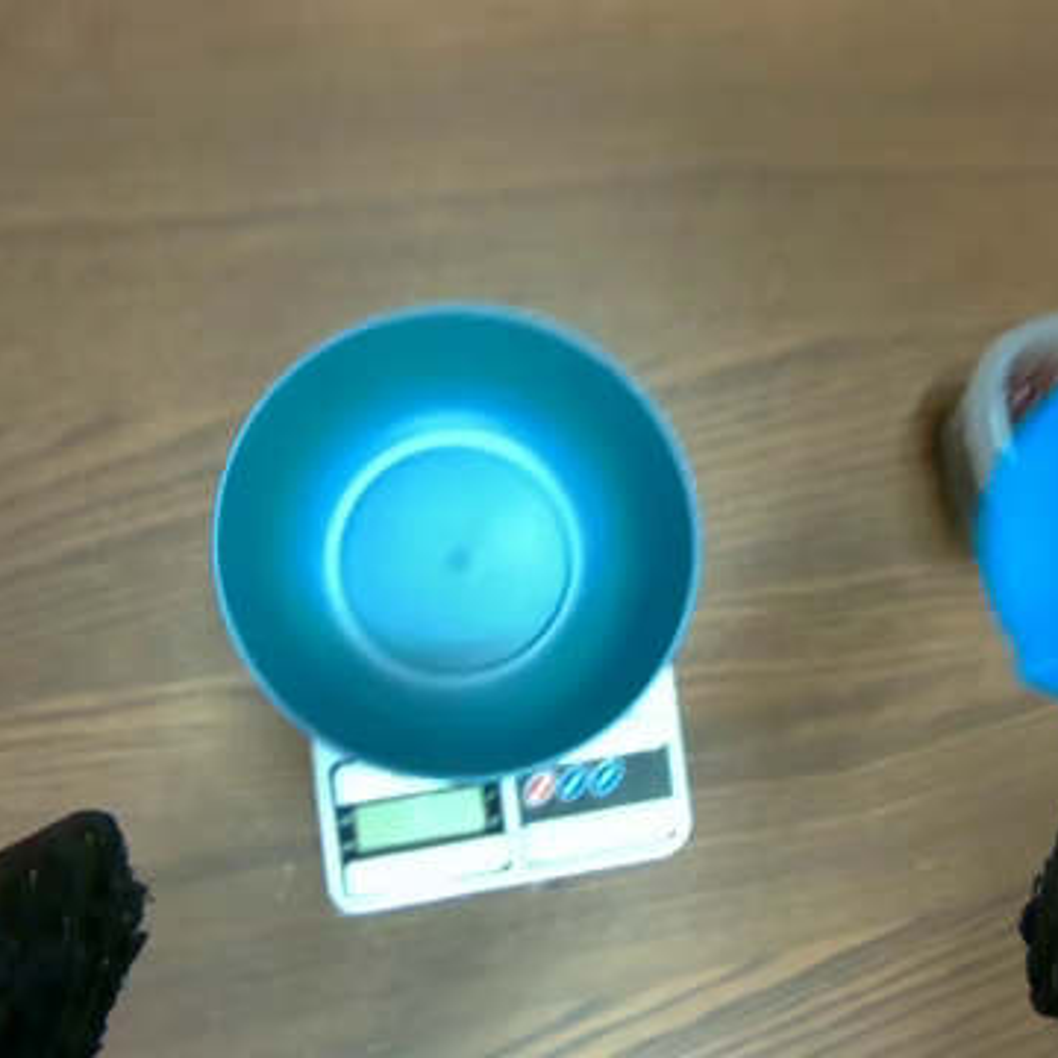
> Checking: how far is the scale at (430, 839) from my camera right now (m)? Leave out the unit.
0.394
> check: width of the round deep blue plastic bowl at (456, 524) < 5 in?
no
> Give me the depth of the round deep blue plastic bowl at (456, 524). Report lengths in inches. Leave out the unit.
15.6
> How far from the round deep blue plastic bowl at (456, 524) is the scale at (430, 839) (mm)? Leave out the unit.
130
